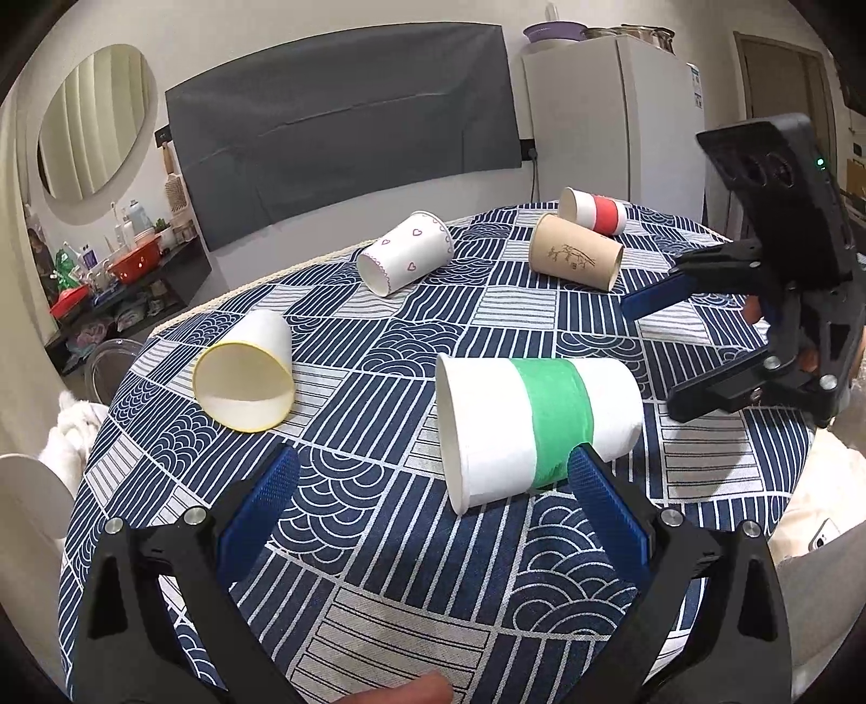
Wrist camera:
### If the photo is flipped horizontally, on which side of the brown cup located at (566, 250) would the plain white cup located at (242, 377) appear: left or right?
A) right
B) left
A)

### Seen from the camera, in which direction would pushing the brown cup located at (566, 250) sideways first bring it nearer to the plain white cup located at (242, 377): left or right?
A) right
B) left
B)

